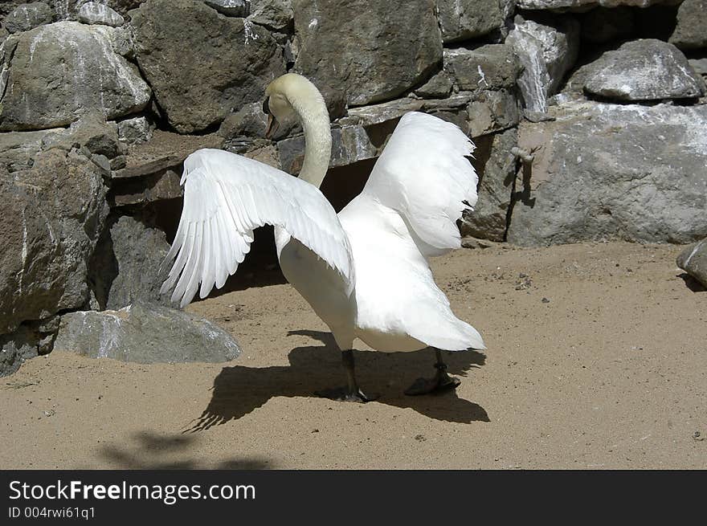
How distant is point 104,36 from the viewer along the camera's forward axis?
6.62 metres

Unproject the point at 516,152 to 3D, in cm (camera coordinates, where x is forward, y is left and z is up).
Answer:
(781, -134, 91)

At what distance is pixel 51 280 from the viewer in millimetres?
5500

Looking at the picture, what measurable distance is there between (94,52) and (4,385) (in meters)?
2.51

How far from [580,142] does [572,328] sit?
2362 mm

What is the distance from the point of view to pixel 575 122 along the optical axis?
790 cm

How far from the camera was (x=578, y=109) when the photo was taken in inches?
320

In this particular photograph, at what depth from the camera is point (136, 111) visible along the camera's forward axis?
677cm

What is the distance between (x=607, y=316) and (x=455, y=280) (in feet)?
4.79

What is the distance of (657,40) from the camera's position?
8273mm

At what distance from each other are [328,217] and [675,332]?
100 inches

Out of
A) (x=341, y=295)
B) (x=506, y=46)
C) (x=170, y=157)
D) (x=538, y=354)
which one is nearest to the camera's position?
(x=341, y=295)

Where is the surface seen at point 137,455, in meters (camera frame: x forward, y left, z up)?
(4.26, 0.97, -0.87)

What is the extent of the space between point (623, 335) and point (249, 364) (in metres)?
2.24

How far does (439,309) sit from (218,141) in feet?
9.92

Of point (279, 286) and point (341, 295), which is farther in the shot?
point (279, 286)

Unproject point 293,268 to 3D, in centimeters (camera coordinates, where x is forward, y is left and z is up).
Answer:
(471, 30, -3)

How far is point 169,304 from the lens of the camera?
6668mm

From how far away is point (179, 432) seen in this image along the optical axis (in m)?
4.53

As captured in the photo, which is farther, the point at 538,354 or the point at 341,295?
the point at 538,354

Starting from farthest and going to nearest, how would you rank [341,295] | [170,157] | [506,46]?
[506,46] > [170,157] > [341,295]

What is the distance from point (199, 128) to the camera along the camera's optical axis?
22.6ft

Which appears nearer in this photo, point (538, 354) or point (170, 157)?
point (538, 354)
